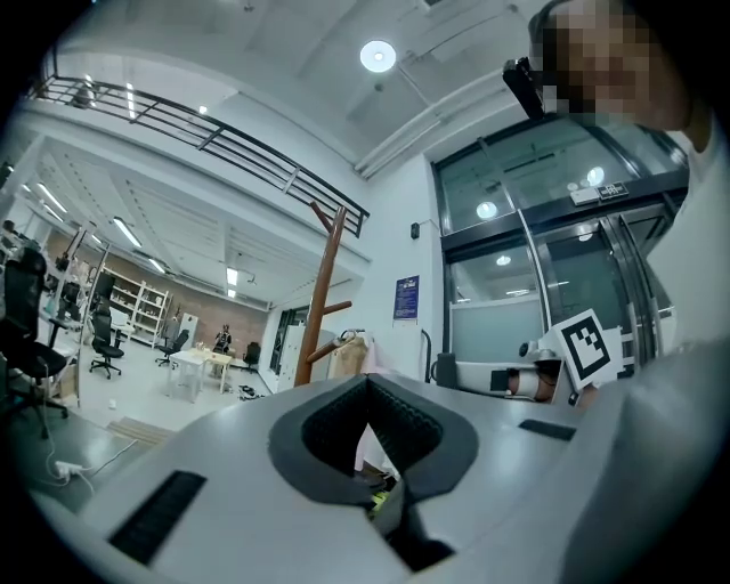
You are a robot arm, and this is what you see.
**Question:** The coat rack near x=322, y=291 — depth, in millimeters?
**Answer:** 391 mm, roughly.

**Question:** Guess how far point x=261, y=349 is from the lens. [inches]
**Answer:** I'd say 236.9 in.

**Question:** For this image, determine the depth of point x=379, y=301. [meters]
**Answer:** It's roughly 2.094 m from the lens.

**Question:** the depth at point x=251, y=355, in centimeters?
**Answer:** Looks like 588.9 cm.

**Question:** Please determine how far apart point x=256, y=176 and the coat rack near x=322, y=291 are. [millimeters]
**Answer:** Straight line: 2431 mm.

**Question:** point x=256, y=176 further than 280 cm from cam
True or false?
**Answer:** False

